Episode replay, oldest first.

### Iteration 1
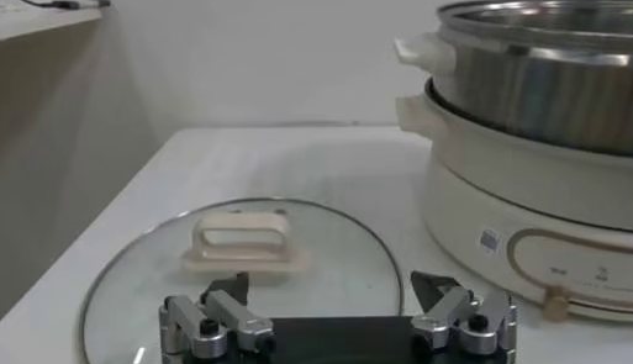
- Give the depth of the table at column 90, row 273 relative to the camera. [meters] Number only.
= 0.401

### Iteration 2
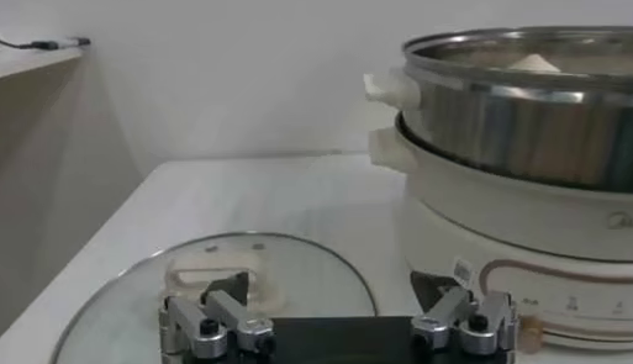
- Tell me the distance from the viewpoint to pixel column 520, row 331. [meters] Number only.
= 0.310
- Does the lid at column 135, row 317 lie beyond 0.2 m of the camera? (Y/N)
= Y.
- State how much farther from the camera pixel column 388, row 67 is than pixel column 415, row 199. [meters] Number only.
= 0.309

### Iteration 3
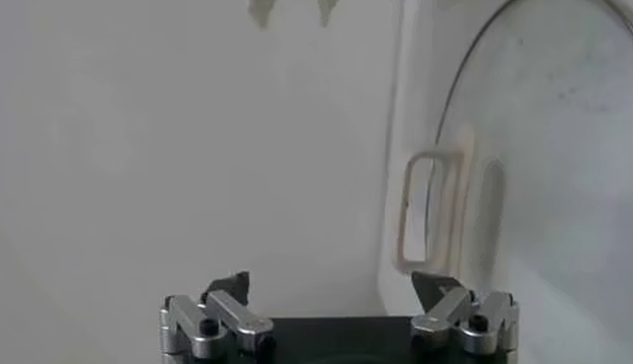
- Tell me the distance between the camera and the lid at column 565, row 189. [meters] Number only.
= 0.213
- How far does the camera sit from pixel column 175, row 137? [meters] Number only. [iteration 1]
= 0.723
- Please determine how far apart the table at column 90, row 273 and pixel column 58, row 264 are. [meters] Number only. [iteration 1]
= 0.044
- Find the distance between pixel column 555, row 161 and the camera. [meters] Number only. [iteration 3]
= 0.222
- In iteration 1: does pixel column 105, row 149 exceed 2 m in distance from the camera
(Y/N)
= N.
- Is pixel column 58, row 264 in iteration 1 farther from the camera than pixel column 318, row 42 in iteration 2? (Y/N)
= N.
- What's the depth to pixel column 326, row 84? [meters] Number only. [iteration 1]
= 0.722
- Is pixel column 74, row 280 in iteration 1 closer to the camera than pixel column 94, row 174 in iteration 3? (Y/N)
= Y.
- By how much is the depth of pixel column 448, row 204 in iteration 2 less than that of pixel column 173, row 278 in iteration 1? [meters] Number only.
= 0.053
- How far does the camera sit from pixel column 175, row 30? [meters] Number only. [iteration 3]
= 0.667
